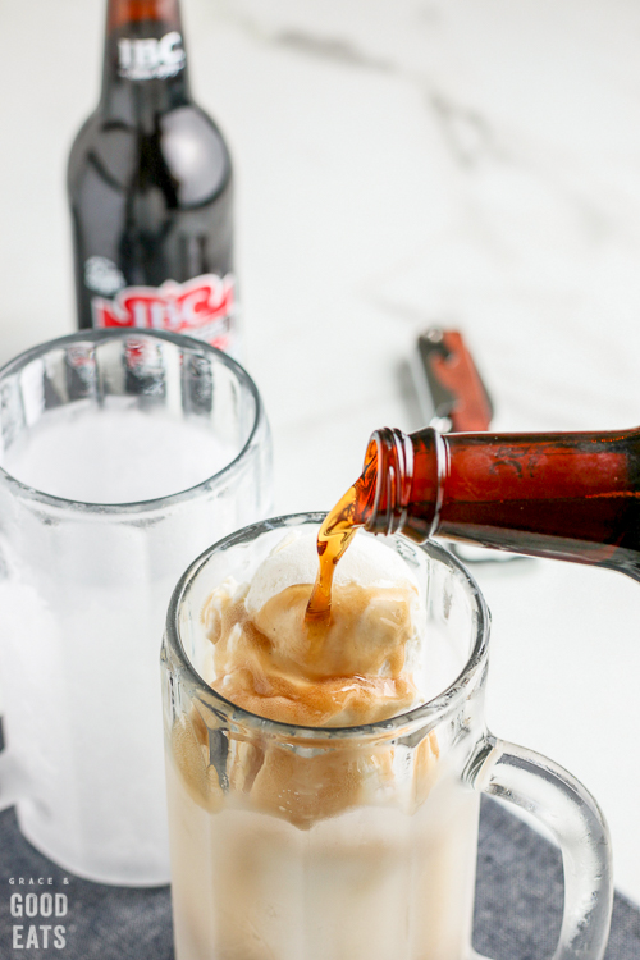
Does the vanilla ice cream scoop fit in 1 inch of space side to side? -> No.
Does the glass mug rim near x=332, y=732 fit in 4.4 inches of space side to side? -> Yes.
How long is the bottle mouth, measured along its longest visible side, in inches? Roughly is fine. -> 1 inch.
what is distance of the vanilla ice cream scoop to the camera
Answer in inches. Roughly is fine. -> 18 inches.
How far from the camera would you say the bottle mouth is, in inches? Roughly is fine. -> 17 inches.
